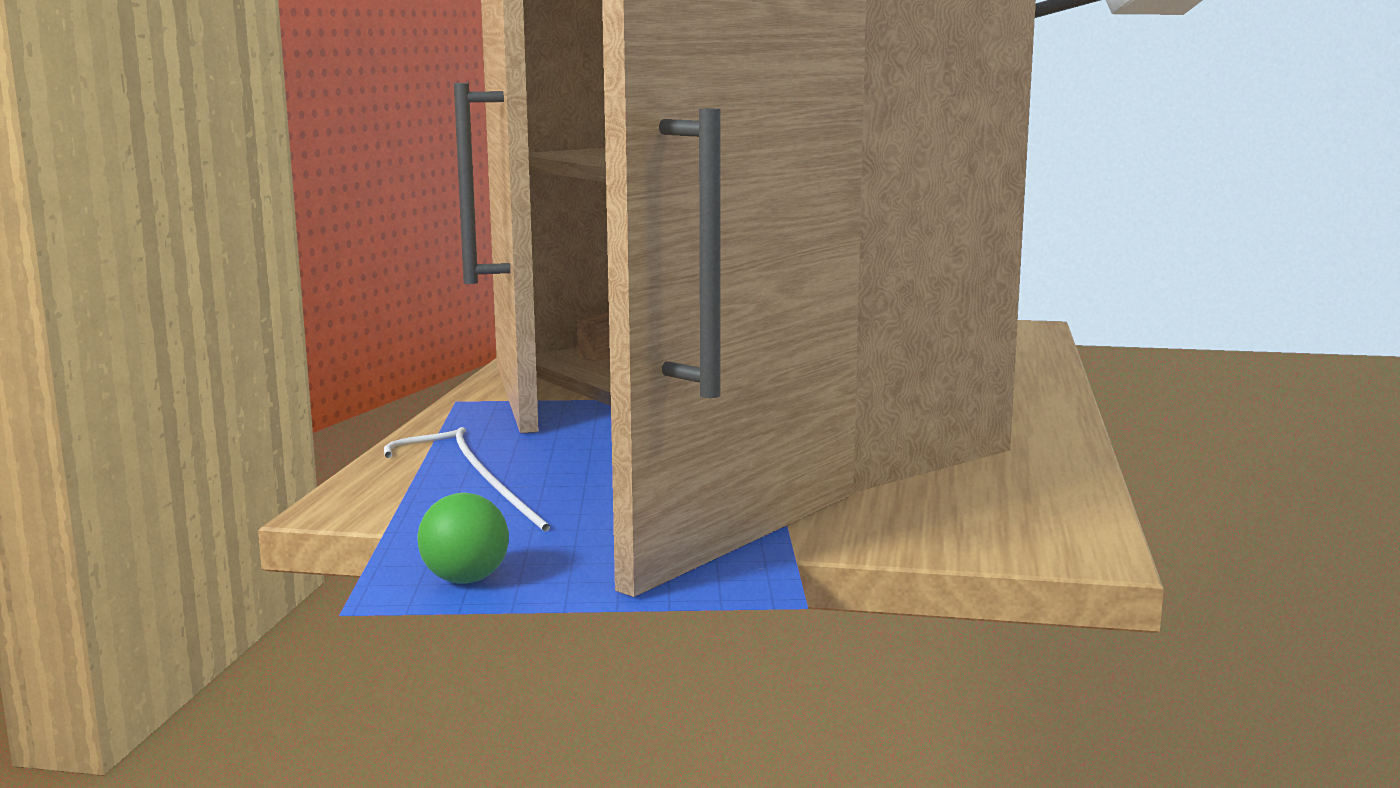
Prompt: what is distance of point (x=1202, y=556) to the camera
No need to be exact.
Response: Depth: 3.2 m.

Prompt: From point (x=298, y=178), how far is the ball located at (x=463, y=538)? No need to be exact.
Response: They're about 3.6 m apart.

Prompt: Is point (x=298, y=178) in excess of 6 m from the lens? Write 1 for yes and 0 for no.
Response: 0

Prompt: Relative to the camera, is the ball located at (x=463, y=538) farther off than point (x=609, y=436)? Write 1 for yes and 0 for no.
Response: 0

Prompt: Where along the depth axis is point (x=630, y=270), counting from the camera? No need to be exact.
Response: It's 0.7 m away.

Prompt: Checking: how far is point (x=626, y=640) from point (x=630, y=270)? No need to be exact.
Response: Roughly 2.2 m in a straight line.

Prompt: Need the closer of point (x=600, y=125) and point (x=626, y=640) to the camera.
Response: Point (x=600, y=125), it seems.

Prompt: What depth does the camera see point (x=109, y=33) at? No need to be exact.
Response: Roughly 2.2 m.

